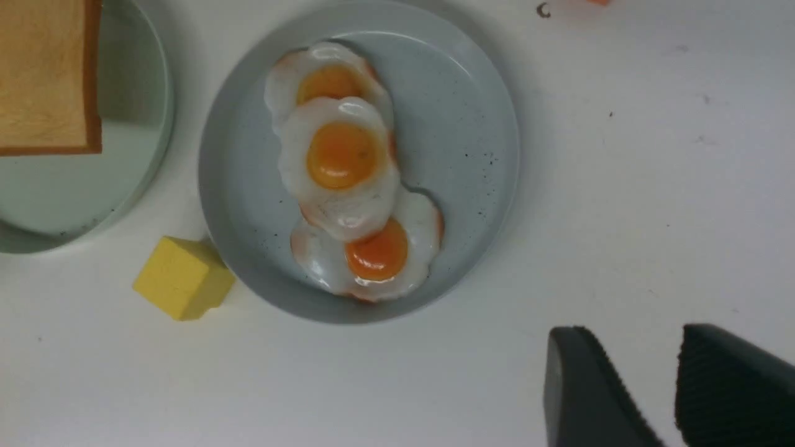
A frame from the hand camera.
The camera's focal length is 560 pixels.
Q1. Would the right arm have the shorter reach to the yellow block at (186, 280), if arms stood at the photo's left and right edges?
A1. no

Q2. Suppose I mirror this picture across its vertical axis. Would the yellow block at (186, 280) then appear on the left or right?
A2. right

